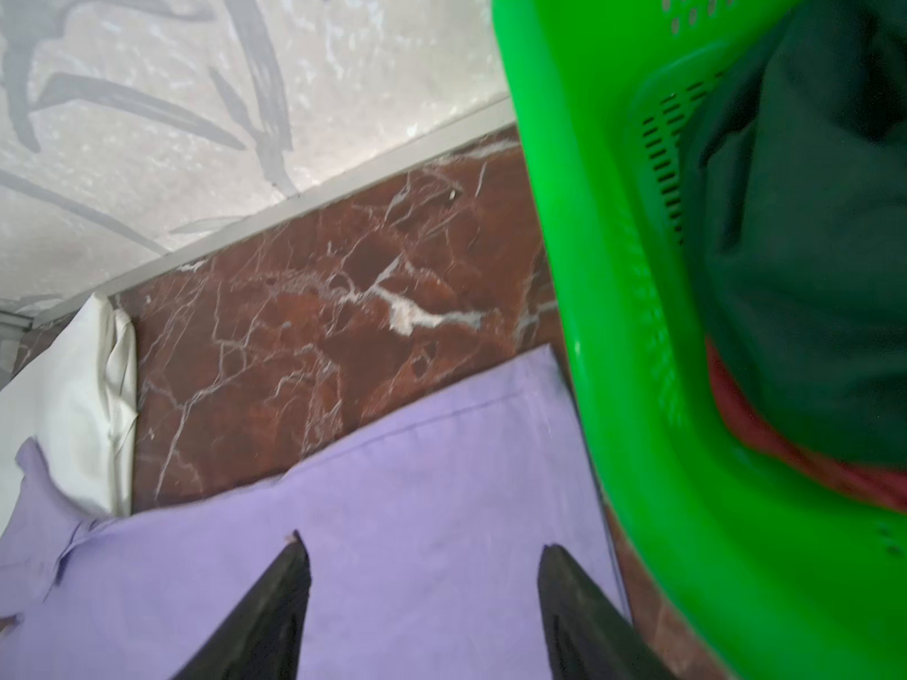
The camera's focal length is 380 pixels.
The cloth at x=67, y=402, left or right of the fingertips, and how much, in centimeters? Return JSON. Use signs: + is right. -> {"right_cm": -33.6}
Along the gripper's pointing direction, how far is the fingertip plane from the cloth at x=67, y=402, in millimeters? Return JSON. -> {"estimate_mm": 249}
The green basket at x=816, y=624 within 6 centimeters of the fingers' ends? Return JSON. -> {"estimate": false}
